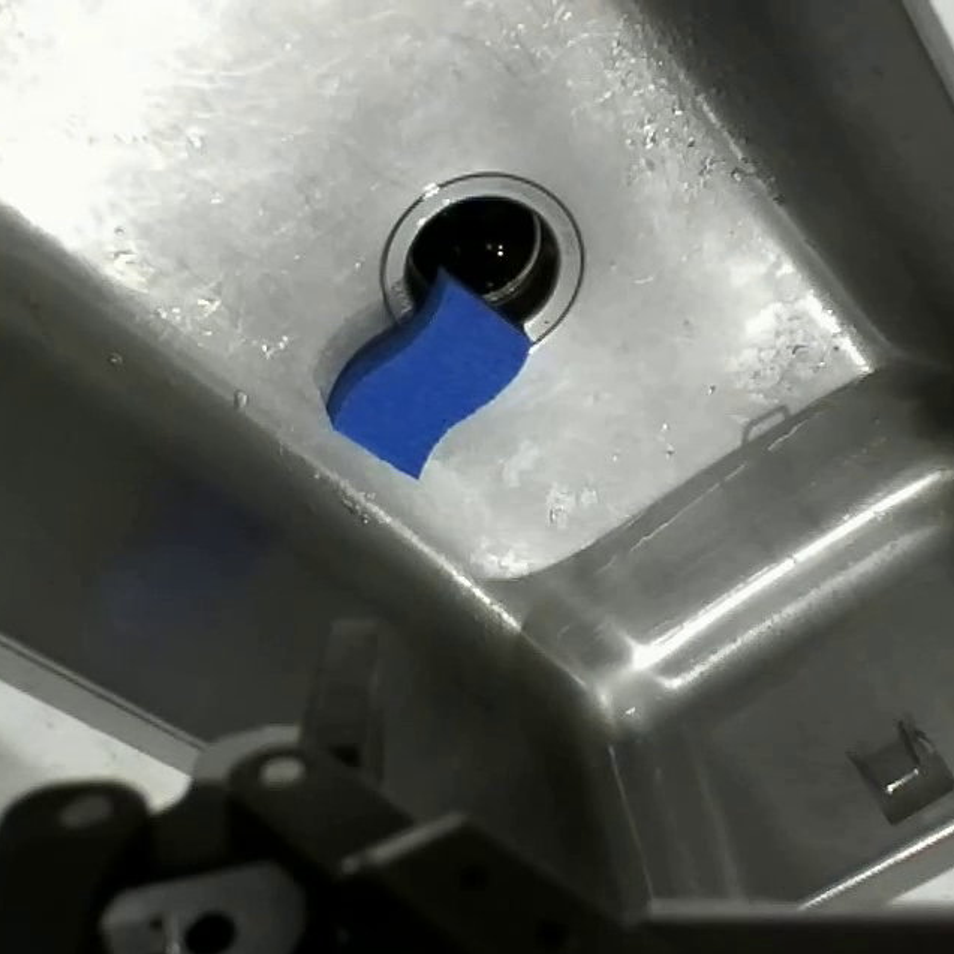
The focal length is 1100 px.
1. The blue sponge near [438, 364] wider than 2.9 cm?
yes
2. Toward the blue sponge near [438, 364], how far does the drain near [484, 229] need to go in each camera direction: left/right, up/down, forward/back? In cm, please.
left by 2.7 cm, down by 7.4 cm, forward by 1.6 cm
